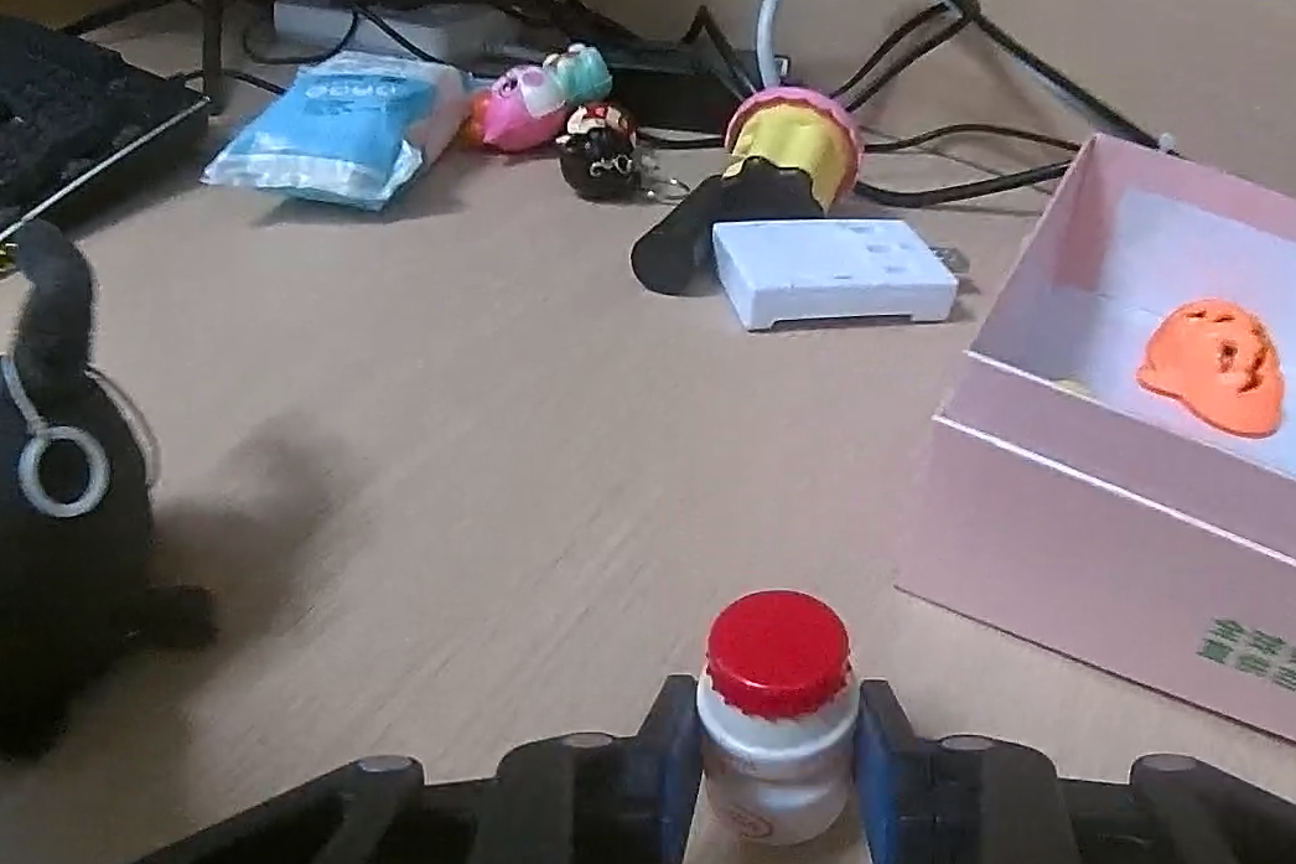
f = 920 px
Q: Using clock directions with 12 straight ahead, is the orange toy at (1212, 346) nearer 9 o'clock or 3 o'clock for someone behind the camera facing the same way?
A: 3 o'clock
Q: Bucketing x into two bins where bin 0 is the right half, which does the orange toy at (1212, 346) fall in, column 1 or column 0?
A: column 0
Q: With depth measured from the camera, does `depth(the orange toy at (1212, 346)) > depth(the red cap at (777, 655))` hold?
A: yes
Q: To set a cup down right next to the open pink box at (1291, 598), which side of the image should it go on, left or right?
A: right
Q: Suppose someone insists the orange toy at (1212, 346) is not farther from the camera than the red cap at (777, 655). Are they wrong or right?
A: wrong
